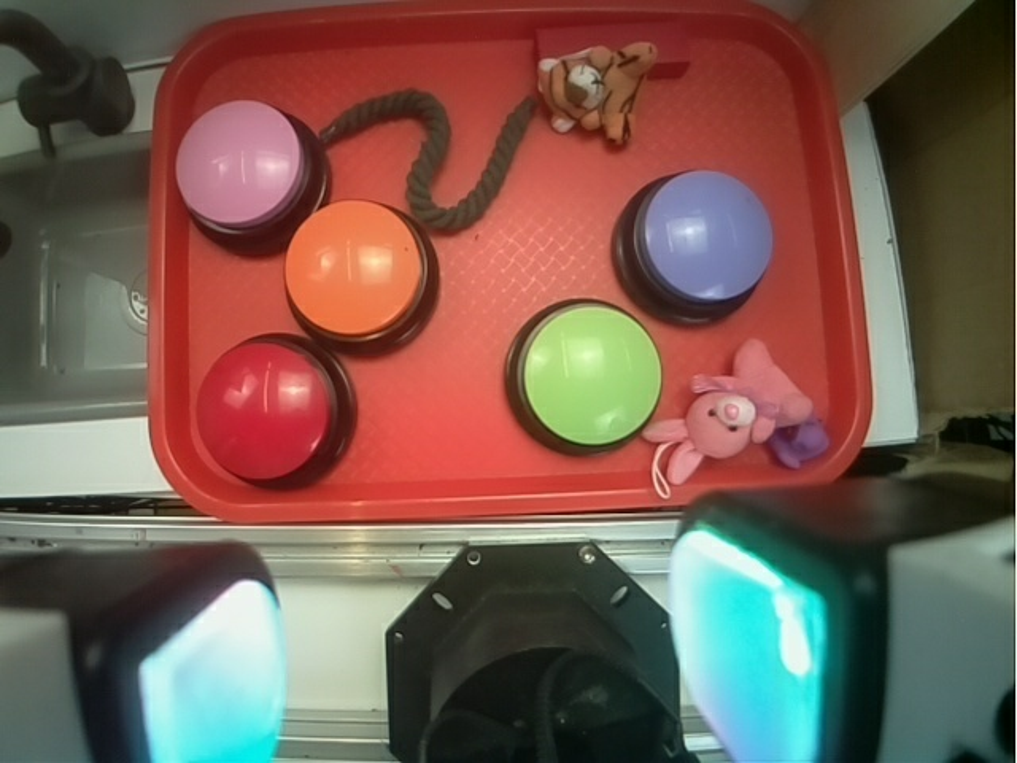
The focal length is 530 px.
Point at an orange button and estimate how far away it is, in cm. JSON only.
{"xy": [358, 271], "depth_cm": 27.3}
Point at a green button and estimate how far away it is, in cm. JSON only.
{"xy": [591, 374], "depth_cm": 26.9}
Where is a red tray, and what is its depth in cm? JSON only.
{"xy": [479, 479], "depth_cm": 29.4}
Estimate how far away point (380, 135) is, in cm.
31.0
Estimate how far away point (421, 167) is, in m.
0.298
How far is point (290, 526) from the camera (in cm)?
28.8
